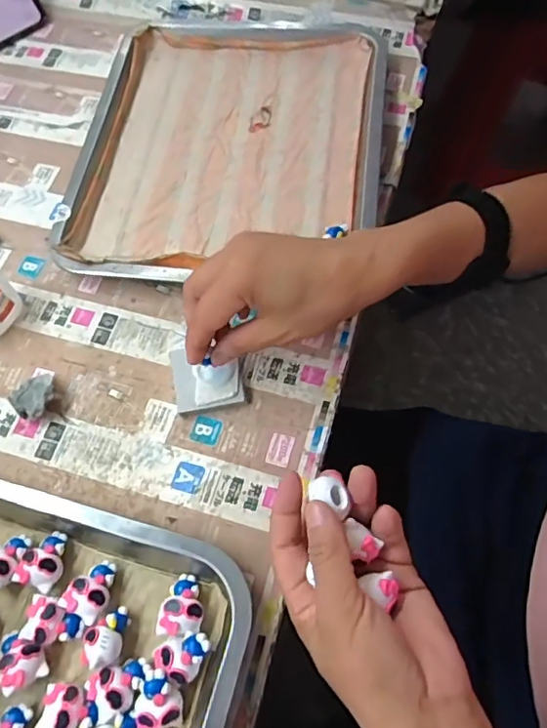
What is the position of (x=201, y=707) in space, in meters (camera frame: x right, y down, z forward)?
(-0.041, 0.198, 0.317)

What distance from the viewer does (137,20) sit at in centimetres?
57.8

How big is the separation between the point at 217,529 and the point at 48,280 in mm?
251

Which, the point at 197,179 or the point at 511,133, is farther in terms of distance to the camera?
the point at 511,133

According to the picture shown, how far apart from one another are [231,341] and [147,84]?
32.9 cm

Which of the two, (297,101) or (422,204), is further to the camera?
(422,204)

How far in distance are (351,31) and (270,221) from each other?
219 mm

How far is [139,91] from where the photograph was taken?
53.9 cm

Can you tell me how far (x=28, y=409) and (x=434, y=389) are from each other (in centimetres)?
91.6

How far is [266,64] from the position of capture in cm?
54.0

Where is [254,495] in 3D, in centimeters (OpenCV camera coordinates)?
(-1.3, 8.8, 36.9)

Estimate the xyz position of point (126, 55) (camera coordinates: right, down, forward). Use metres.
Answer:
(-0.143, -0.302, 0.536)

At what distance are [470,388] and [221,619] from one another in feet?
3.022

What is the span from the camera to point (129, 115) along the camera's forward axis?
52.4cm

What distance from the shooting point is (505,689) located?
1.501 ft

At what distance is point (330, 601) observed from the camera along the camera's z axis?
0.271 meters

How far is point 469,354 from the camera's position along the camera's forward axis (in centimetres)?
116.5

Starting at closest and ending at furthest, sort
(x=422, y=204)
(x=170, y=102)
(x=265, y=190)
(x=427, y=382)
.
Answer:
1. (x=265, y=190)
2. (x=170, y=102)
3. (x=427, y=382)
4. (x=422, y=204)

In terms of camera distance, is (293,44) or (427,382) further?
(427,382)

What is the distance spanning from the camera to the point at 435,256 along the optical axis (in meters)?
0.349

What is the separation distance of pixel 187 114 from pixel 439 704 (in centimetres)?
50.7

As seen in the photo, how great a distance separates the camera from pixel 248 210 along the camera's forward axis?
18.74 inches

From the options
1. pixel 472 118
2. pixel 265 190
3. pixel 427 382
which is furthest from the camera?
pixel 472 118
